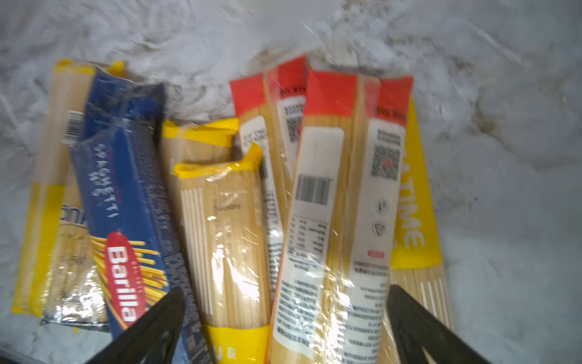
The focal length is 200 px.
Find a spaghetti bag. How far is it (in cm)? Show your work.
Pixel: (332, 284)
Endpoints: (290, 212), (393, 228)
Span in the image = √((393 - 290)² + (228 - 212)²) = 104 px
True span ≈ 7.9 cm
Distance from the camera = focal length · true span / span in the image = 200 · 7.9 / 104 = 15.2 cm
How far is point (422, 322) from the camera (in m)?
0.071
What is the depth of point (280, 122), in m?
0.197
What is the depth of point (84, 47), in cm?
28.6
